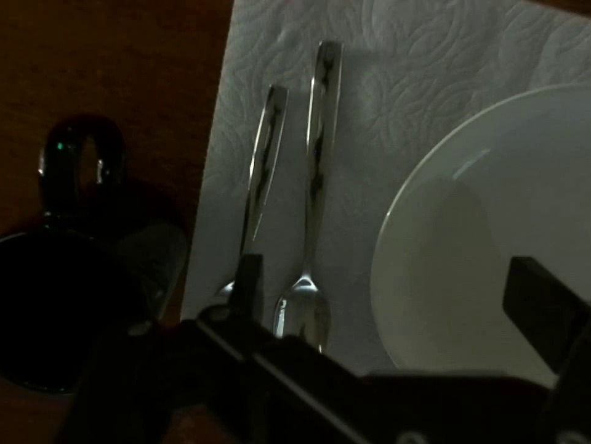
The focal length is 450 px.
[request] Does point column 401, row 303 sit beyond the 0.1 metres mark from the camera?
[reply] yep
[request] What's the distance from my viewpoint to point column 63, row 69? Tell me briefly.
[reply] Close to 0.25 metres.
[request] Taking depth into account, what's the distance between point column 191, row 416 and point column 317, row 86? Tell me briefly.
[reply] It comes to 0.25 metres.
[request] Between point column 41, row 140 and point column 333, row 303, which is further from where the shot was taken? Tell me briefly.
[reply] Point column 333, row 303 is farther.
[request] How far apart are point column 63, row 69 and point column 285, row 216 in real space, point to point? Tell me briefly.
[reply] That's roughly 0.15 metres.
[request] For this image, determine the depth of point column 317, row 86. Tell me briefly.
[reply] Somewhere near 0.26 metres.
